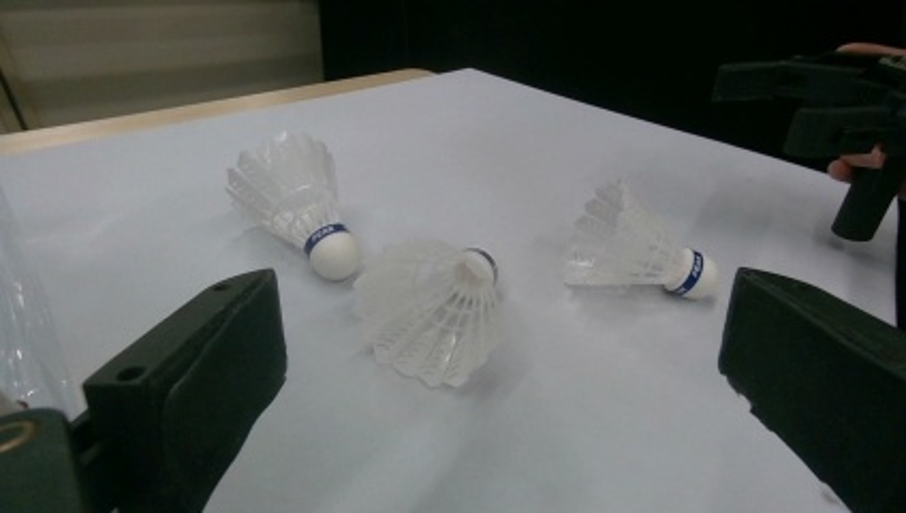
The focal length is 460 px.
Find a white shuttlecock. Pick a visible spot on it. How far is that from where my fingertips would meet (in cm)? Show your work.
Where the fingertips would meet: pixel (495, 283), depth ≈ 11.2 cm
White shuttlecock: pixel (280, 178), depth ≈ 23.8 cm
Forward = object depth - fingertip depth = 23.8 - 11.2 = 12.6 cm
Right of the fingertips ≈ -9.9 cm
Down from the fingertips ≈ -4.6 cm
Distance = √(forward² + right² + down²) = √(12.6² + (-9.9)² + (-4.6)²) = 16.7 cm
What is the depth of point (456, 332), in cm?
21.7
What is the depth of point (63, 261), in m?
0.228
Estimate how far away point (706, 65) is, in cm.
71.7
